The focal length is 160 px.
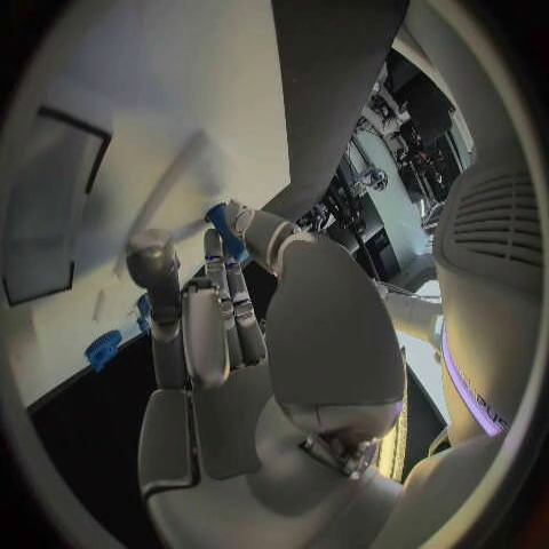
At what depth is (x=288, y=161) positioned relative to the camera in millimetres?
156

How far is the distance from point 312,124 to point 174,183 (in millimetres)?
129

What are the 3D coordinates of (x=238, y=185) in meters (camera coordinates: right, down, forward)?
(-0.028, -0.063, 0.127)

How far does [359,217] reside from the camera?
1.765 ft

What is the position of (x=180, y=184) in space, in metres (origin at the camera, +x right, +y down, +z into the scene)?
(-0.053, -0.042, 0.076)

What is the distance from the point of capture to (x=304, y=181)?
25.5cm

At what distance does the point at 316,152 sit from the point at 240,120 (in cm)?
14.6

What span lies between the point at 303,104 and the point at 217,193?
8.8 centimetres

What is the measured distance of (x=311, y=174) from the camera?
9.78 inches

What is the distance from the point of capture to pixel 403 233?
227.9cm

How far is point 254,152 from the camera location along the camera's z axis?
0.10m

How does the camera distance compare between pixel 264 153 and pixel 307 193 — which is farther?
pixel 307 193

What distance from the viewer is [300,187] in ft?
0.88

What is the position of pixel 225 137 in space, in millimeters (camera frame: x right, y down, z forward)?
(-26, -65, 76)

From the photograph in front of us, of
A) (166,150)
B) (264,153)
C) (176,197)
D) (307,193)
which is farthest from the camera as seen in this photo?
(307,193)

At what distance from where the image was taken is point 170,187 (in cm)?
7.2

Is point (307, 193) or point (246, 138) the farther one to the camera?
point (307, 193)

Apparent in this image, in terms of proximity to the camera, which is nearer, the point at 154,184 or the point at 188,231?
the point at 154,184

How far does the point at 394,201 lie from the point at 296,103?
314.7 cm

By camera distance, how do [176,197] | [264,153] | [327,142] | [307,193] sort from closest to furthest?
[176,197], [264,153], [327,142], [307,193]

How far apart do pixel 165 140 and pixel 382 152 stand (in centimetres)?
306.8

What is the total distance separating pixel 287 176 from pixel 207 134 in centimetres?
14.3

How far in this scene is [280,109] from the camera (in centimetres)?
8.2
